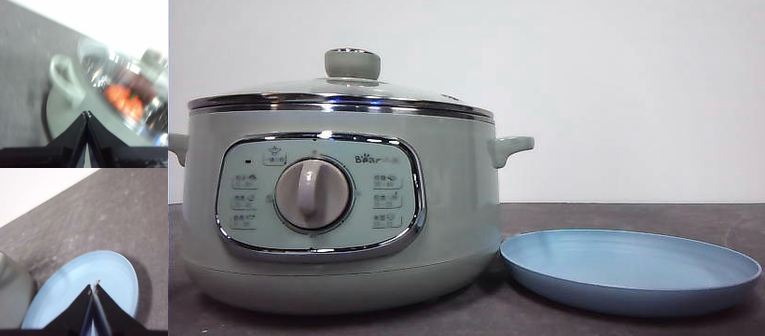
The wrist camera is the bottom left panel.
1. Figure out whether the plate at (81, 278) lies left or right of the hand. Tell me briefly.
My answer: left.
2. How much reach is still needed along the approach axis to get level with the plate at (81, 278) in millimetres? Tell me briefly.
Approximately 204 mm.
